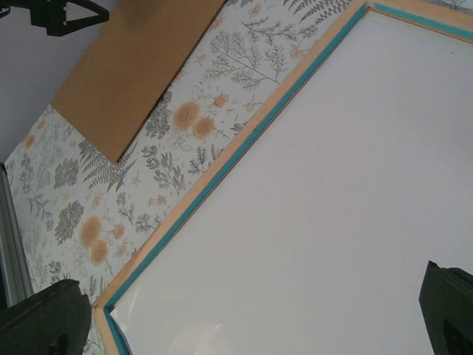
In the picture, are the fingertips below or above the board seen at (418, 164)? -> Below.
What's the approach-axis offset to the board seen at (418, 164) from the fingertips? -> Around 0.179 m.
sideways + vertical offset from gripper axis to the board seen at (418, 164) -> 0.125 m to the right, 0.038 m down.
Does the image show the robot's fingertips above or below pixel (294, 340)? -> Above.
